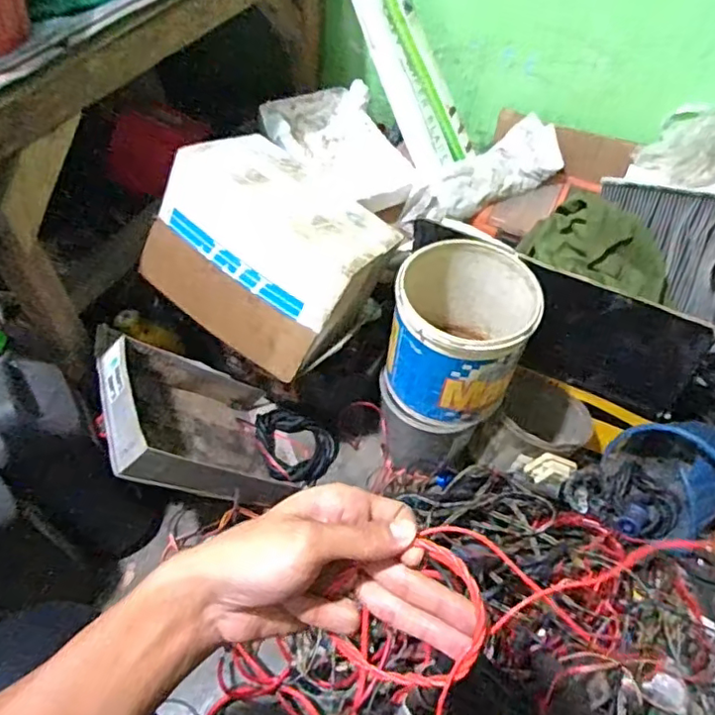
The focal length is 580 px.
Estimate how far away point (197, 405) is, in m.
0.86
